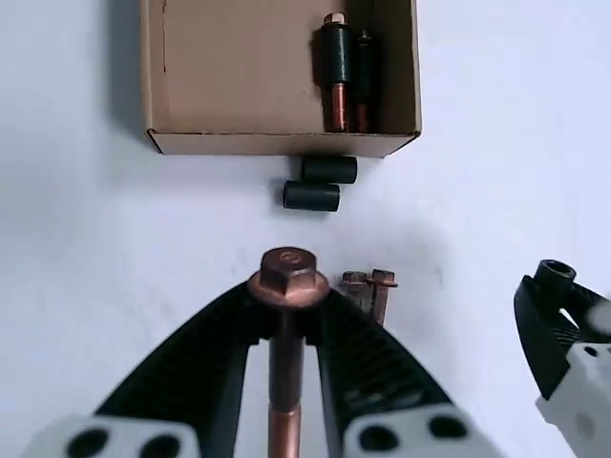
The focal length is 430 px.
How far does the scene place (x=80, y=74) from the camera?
276mm

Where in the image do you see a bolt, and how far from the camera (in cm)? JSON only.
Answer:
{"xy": [288, 278], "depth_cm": 11.7}

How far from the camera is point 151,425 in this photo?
0.08m

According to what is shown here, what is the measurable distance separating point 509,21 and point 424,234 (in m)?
0.19

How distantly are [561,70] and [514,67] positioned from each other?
0.147ft

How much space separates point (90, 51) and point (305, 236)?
18.4 centimetres

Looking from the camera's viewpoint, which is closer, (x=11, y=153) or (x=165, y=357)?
(x=165, y=357)

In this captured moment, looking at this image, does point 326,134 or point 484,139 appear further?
point 484,139

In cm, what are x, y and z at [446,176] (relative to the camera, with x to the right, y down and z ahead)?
(10.2, -3.9, 31.5)

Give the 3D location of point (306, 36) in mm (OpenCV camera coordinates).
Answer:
(0, -139, 313)

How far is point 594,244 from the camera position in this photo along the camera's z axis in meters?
0.33

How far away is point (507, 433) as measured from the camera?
0.985 ft

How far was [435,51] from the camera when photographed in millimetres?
328

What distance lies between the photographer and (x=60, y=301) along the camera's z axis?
25.8cm

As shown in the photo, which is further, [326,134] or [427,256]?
[427,256]

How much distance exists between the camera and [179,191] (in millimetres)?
278

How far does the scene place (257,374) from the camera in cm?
27.4

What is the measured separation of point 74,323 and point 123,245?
0.175 feet
